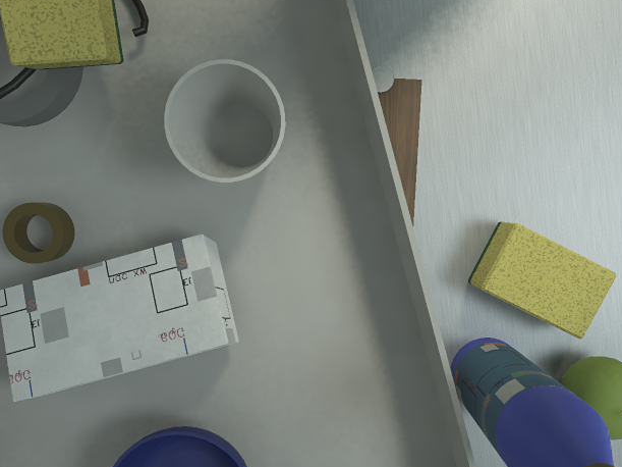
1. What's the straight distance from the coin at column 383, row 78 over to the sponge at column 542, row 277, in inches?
8.2 inches.
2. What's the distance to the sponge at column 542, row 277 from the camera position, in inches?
15.8 inches.
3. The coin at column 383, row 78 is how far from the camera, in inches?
16.9 inches.
